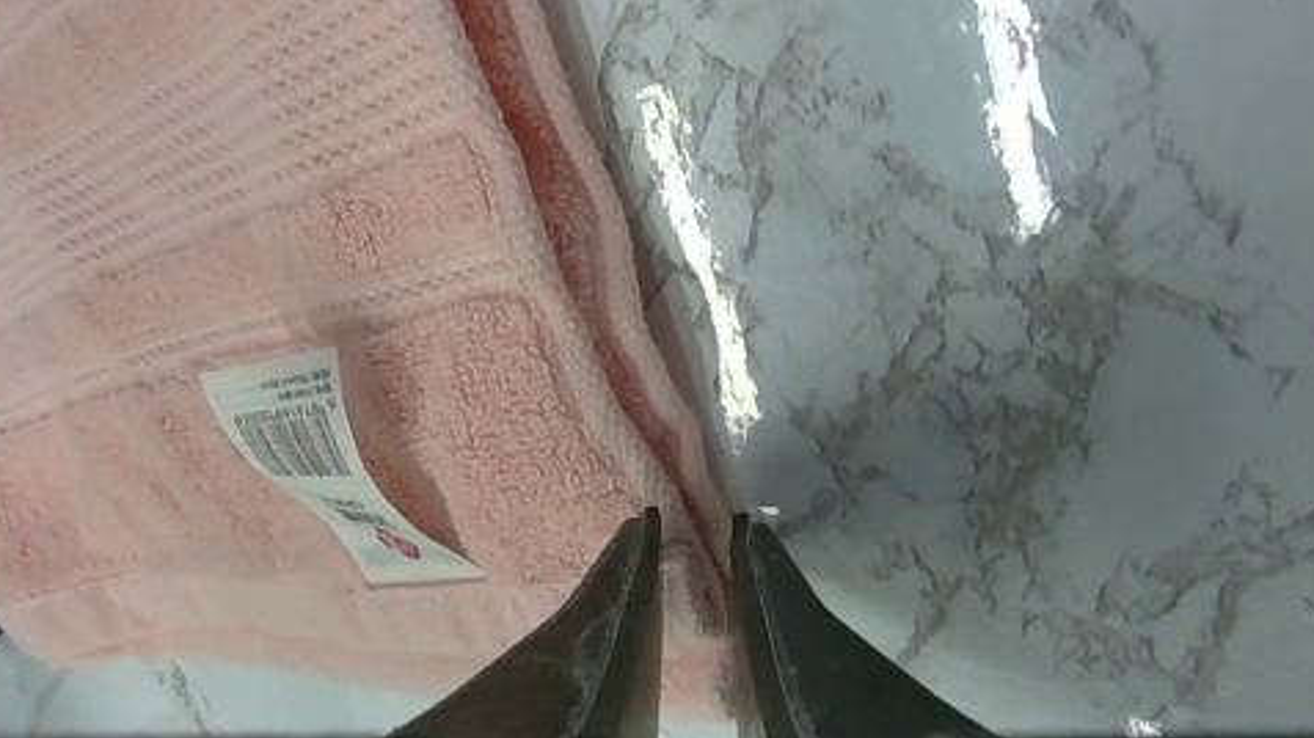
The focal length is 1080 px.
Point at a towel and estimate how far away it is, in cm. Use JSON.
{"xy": [202, 89], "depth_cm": 17.4}
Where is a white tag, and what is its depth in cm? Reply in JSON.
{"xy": [282, 406], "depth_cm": 17.1}
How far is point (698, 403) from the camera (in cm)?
15.1
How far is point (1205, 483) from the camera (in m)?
0.113
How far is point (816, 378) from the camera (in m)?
0.138
